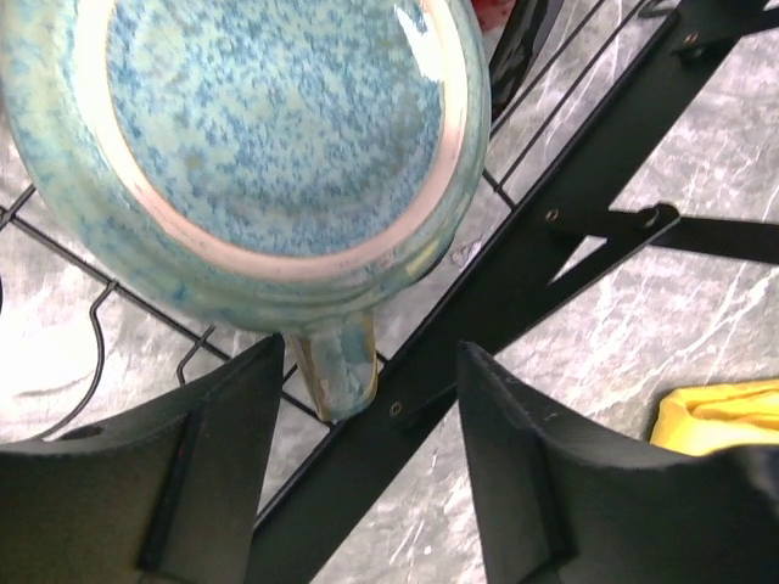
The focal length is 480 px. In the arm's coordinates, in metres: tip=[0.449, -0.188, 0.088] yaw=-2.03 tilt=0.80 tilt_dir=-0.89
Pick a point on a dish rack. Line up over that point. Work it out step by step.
Dish rack: pixel (548, 224)
Going straight down, the gripper lands at: (368, 351)
Offset right in the image ~ 0.079 m
Offset up in the image ~ 0.039 m
Image right, in the arm's axes = (cos(yaw), sin(yaw)) = (cos(-2.03), sin(-2.03)) = (-0.443, -0.896)
Image up, in the arm's axes = (-sin(yaw), cos(yaw)) = (0.896, -0.443)
Move = offset right * image right + offset up * image up = 0.079 * (-0.443, -0.896) + 0.039 * (0.896, -0.443) = (0.000, -0.088) m
Target = tip + move = (0.449, -0.188) + (0.000, -0.088) = (0.449, -0.276) m
Distance to move = sqrt(0.000**2 + (-0.088)**2) = 0.088 m
Lined up already (within 0.02 m)? 0.088 >= 0.02, so no
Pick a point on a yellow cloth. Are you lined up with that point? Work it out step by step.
Yellow cloth: pixel (701, 420)
Going straight down, the gripper lands at: (368, 351)
Offset right in the image ~ 0.221 m
Offset up in the image ~ -0.075 m
Image right, in the arm's axes = (cos(yaw), sin(yaw)) = (cos(-2.03), sin(-2.03)) = (-0.443, -0.896)
Image up, in the arm's axes = (-sin(yaw), cos(yaw)) = (0.896, -0.443)
Move = offset right * image right + offset up * image up = 0.221 * (-0.443, -0.896) + (-0.075) * (0.896, -0.443) = (-0.165, -0.165) m
Target = tip + move = (0.449, -0.188) + (-0.165, -0.165) = (0.284, -0.353) m
Distance to move = sqrt((-0.165)**2 + (-0.165)**2) = 0.233 m
Lined up (within 0.02 m)? 0.233 >= 0.02, so no
